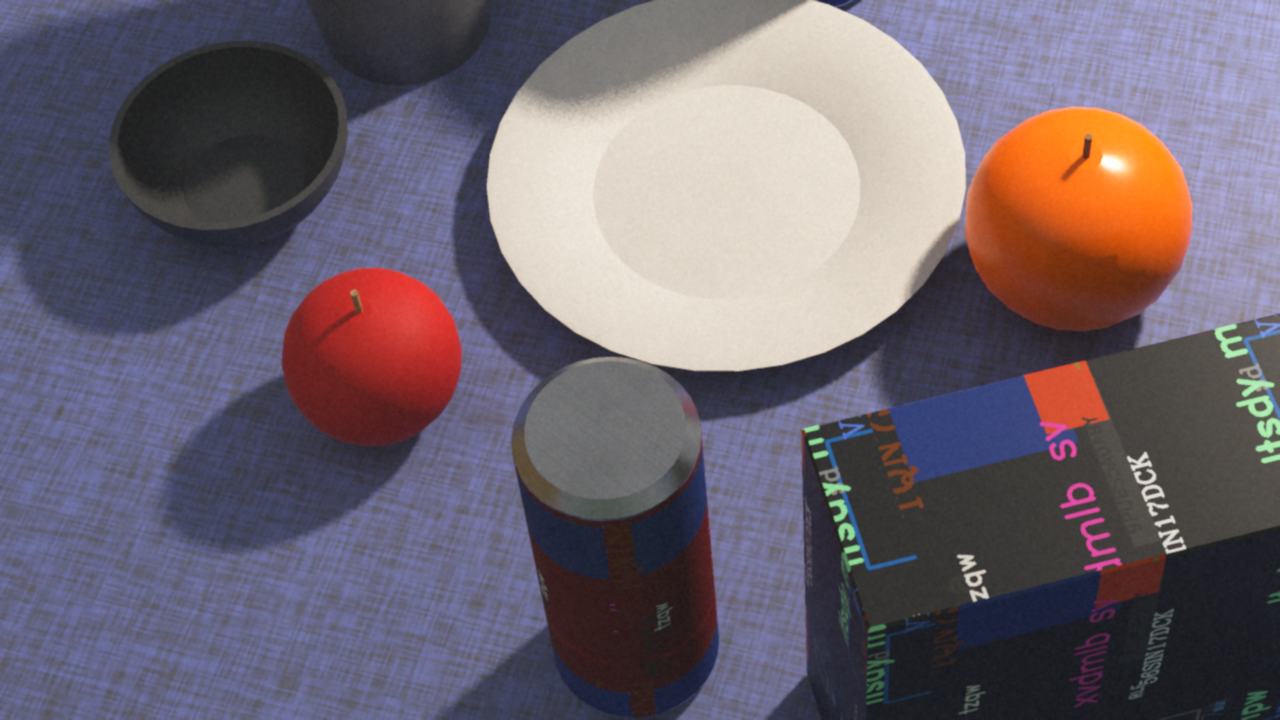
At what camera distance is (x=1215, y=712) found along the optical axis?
2.453 feet

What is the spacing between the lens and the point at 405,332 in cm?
82.7

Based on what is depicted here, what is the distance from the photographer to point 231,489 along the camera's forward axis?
85.9 centimetres

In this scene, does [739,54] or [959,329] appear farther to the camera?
[739,54]

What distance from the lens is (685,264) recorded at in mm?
893

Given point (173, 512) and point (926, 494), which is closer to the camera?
point (926, 494)

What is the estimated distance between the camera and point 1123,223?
0.819 metres

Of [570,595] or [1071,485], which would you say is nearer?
[1071,485]

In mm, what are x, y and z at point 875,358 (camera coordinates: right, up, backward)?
(81, 1, -871)

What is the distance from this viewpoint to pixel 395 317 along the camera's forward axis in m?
0.828

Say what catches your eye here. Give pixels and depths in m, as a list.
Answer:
- can (620,533): 0.700 m

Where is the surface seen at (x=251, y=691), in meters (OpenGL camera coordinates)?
(-0.125, -0.106, -0.817)

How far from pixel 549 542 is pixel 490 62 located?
0.948ft

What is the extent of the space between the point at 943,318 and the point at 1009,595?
238 millimetres

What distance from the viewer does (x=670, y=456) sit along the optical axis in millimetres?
699

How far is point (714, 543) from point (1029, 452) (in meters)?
0.183

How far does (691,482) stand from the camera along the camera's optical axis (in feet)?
2.312

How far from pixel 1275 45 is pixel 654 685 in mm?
350
